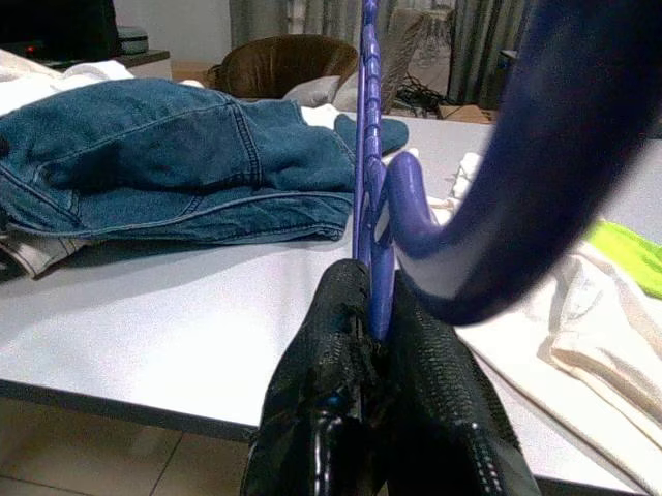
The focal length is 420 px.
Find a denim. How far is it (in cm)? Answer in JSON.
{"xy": [139, 159], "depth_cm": 31.4}
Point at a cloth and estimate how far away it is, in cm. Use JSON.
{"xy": [637, 255], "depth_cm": 35.5}
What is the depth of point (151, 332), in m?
0.267
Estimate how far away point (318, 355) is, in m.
0.061
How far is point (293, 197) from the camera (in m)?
0.361
